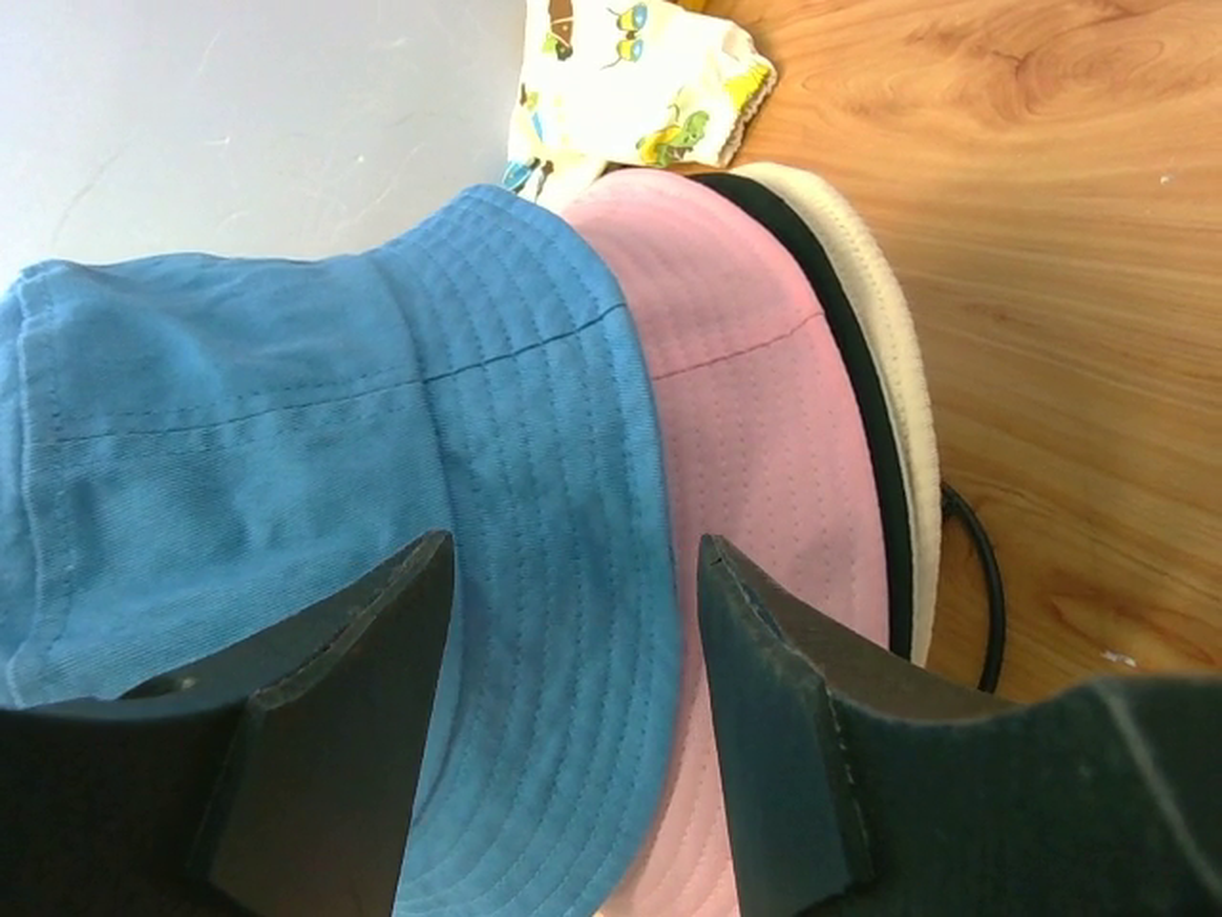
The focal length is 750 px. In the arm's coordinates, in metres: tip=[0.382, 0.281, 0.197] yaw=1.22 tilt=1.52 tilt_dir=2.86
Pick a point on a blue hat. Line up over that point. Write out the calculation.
Blue hat: pixel (231, 430)
Spot straight below the gripper: (670, 581)
Gap right in the picture ≈ -0.029 m
Gap up in the picture ≈ 0.021 m
Picture right, in the arm's axes = (cos(yaw), sin(yaw)) = (cos(1.22), sin(1.22)) = (0.344, 0.939)
Picture up, in the arm's axes = (-sin(yaw), cos(yaw)) = (-0.939, 0.344)
Move = gap right × picture right + gap up × picture up = -0.029 × (0.344, 0.939) + 0.021 × (-0.939, 0.344) = (-0.030, -0.020) m
Goal = tip + move = (0.382, 0.281) + (-0.030, -0.020) = (0.352, 0.261) m
Distance to move = √((-0.030)² + (-0.020)²) = 0.036 m
Lined up to begin with (within 0.02 m)? 0.036 ≥ 0.02, so no
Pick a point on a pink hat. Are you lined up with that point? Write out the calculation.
Pink hat: pixel (770, 472)
Spot straight below the gripper: (670, 581)
Gap right in the picture ≈ 0.013 m
Gap up in the picture ≈ 0.029 m
Picture right, in the arm's axes = (cos(yaw), sin(yaw)) = (cos(1.22), sin(1.22)) = (0.344, 0.939)
Picture up, in the arm's axes = (-sin(yaw), cos(yaw)) = (-0.939, 0.344)
Move = gap right × picture right + gap up × picture up = 0.013 × (0.344, 0.939) + 0.029 × (-0.939, 0.344) = (-0.023, 0.022) m
Goal = tip + move = (0.382, 0.281) + (-0.023, 0.022) = (0.359, 0.303) m
Distance to move = √((-0.023)² + 0.022²) = 0.032 m
Lined up (within 0.02 m)? 0.032 ≥ 0.02, so no
